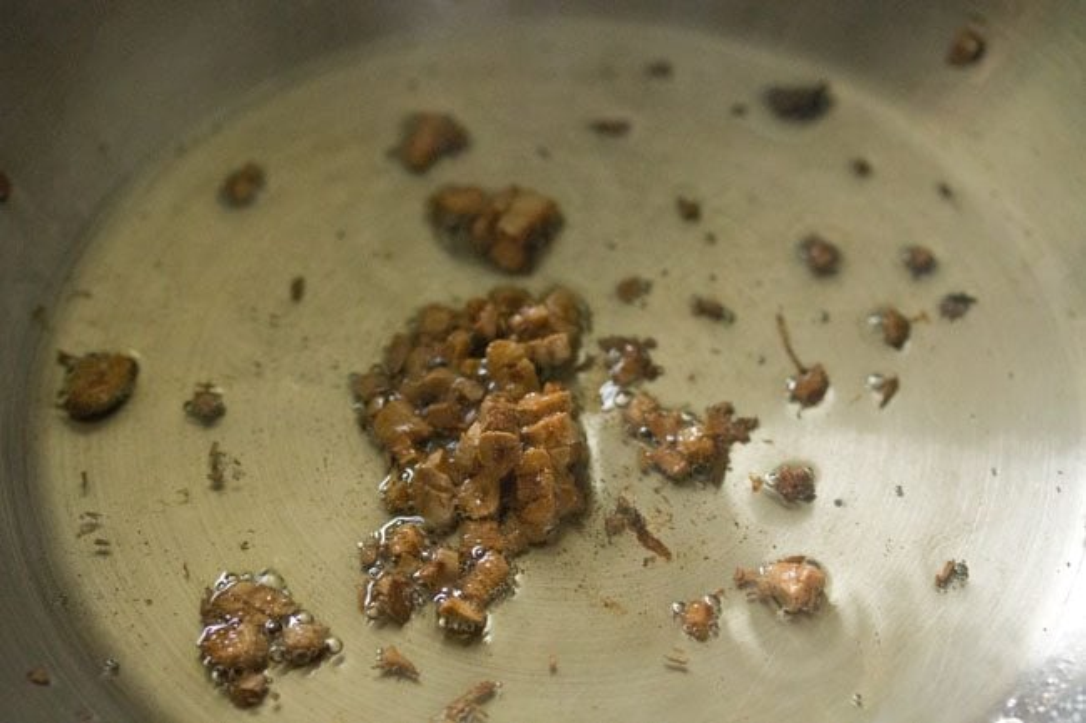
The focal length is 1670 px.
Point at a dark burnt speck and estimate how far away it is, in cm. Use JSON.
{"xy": [799, 102], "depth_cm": 25.0}
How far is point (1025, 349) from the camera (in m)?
0.23
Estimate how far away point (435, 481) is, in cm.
20.6
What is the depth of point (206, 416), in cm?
21.9
